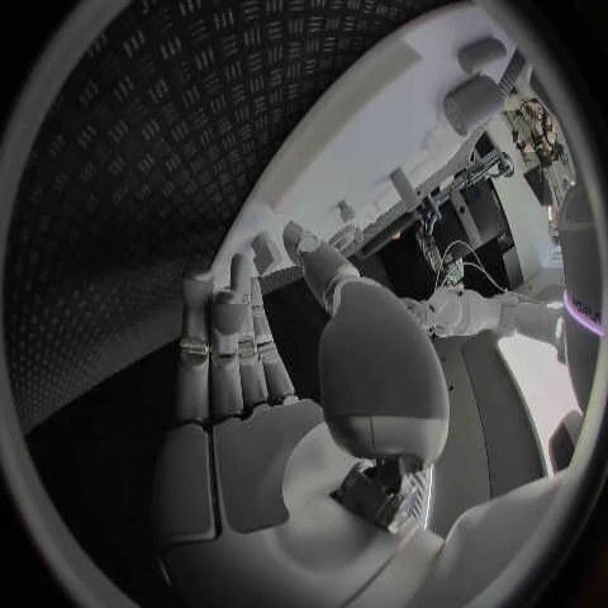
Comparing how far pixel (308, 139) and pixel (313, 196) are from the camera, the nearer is pixel (308, 139).
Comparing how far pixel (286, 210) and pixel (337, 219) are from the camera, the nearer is pixel (286, 210).
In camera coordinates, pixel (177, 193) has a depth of 6 centimetres.
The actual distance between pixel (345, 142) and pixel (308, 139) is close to 2 centimetres.
